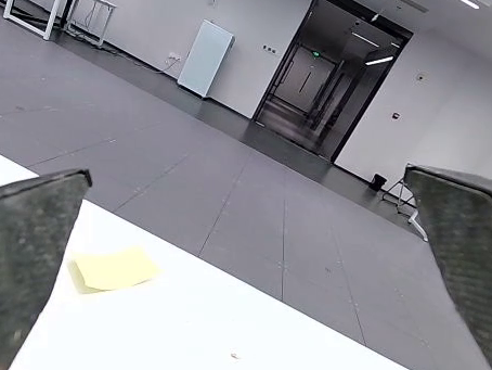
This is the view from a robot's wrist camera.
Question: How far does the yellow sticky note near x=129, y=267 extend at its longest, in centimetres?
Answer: approx. 7.9 cm

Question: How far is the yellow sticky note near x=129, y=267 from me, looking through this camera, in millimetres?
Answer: approx. 369 mm

